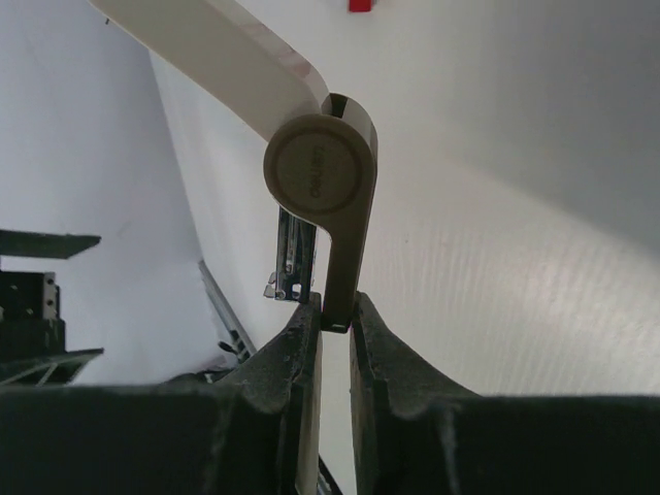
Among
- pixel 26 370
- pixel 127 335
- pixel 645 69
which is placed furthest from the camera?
pixel 127 335

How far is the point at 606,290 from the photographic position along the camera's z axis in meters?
0.12

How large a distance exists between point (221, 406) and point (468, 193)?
0.455 ft

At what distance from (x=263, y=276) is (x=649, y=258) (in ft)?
1.29

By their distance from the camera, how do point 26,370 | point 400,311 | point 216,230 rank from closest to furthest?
1. point 400,311
2. point 26,370
3. point 216,230

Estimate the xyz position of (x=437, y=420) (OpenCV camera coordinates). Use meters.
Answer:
(0.008, 0.013, 0.032)

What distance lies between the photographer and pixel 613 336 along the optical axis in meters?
0.12

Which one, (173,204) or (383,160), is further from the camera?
(173,204)

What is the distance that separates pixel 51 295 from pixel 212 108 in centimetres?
23.3

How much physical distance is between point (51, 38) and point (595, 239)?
2.456 feet

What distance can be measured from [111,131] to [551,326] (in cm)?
75.0

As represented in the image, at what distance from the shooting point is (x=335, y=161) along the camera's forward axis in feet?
0.32

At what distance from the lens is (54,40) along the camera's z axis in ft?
2.07

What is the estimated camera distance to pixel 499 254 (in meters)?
0.15

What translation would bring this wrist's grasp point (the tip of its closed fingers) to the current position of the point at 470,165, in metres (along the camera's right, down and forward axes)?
(0.046, -0.045, 0.001)

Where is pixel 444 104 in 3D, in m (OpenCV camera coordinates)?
(0.040, -0.049, 0.152)

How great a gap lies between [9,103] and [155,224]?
0.28 metres

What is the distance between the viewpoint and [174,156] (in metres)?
0.79

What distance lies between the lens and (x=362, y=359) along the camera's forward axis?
8.9cm

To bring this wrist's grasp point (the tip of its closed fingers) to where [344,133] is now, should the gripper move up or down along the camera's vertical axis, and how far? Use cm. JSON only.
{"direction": "up", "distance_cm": 4.2}

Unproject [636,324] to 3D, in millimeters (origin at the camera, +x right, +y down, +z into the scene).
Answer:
(81, 20, 114)

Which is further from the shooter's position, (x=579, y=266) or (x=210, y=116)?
(x=210, y=116)

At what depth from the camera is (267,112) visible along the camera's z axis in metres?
0.10

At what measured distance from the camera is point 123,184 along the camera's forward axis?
2.527 ft

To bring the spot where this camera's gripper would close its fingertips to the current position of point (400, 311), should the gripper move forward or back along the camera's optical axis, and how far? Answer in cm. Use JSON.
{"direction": "forward", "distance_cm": 7.9}

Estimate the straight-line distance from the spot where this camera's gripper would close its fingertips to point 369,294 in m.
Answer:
0.11
